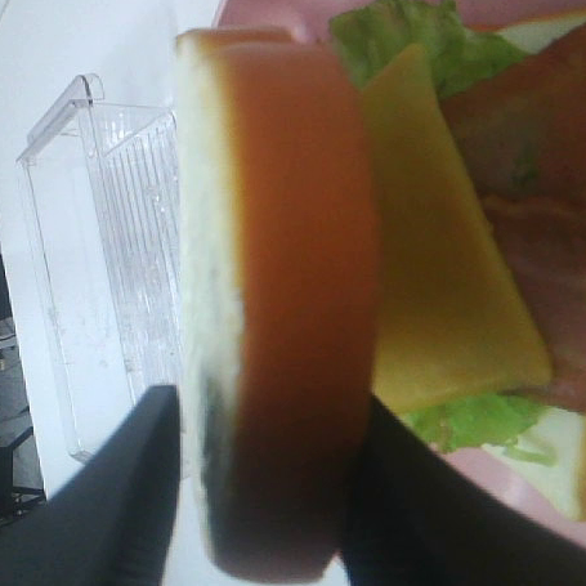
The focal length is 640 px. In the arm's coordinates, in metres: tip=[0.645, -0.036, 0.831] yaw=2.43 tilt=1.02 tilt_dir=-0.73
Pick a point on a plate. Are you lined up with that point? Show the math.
Plate: pixel (298, 1)
Where the gripper would land if it went straight down: (442, 352)
Gap right in the picture ~ -0.092 m
Gap up in the picture ~ 0.076 m
Picture right, in the arm's axes = (cos(yaw), sin(yaw)) = (cos(2.43), sin(2.43)) = (-0.757, 0.653)
Picture up, in the arm's axes = (-sin(yaw), cos(yaw)) = (-0.653, -0.757)
Move = gap right * picture right + gap up * picture up = -0.092 * (-0.757, 0.653) + 0.076 * (-0.653, -0.757) = (0.020, -0.118) m
Target = tip + move = (0.645, -0.036) + (0.020, -0.118) = (0.665, -0.154) m
Length of the move = sqrt(0.020**2 + (-0.118)**2) = 0.120 m
Lined up (within 0.02 m)? 0.120 >= 0.02, so no
